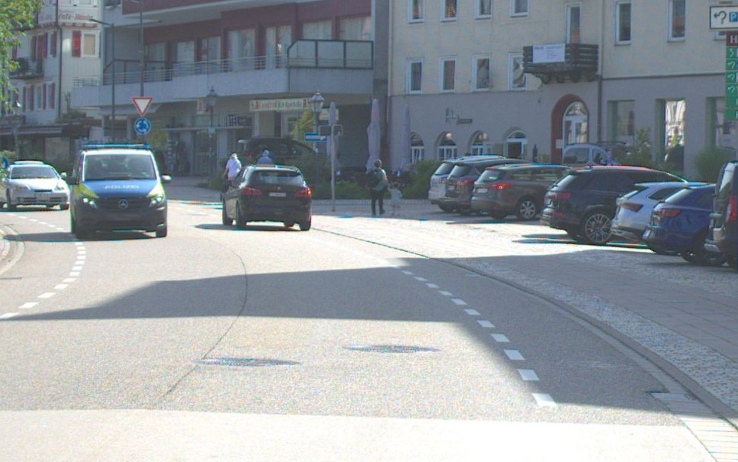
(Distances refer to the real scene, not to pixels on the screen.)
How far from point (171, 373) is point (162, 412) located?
8.76 ft

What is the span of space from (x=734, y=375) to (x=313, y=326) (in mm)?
5486

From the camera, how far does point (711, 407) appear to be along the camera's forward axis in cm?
1718

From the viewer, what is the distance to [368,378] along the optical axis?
60.5 ft

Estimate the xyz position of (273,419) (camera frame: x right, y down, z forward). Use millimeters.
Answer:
(-597, 1171, 15393)

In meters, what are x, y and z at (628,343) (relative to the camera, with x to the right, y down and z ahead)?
(2.43, 1.05, 22.91)

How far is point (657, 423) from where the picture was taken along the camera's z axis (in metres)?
15.7

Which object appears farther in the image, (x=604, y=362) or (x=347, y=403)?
(x=604, y=362)

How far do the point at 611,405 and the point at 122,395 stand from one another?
11.0 ft

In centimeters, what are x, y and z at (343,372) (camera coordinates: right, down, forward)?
(-20, 108, 1886)

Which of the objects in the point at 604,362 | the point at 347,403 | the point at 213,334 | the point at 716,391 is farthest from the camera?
the point at 213,334

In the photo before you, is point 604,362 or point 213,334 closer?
point 604,362

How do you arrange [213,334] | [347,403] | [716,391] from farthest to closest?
[213,334] → [716,391] → [347,403]

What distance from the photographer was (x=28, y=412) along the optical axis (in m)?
15.7

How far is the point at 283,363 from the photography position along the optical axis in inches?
770

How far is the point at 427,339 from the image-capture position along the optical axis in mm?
22553

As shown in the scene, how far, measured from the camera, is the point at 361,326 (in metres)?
24.2

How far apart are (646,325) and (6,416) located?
37.8ft

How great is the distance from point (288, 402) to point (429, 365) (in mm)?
3575

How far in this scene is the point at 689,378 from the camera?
19.6 meters

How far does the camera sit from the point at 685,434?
15151mm

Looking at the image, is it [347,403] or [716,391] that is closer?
[347,403]

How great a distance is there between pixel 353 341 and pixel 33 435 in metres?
7.86
